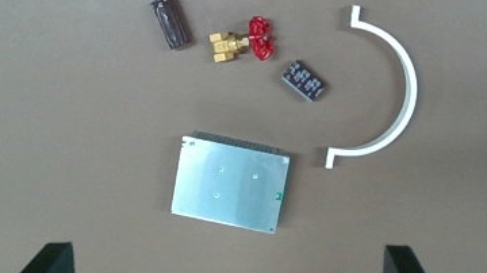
To keep the white curved bracket in view, which half of the photo should you cover, the left or right?
left

If the white curved bracket were shoved straight away from the red valve, which way would it slide in the camera's view, right or left?
right

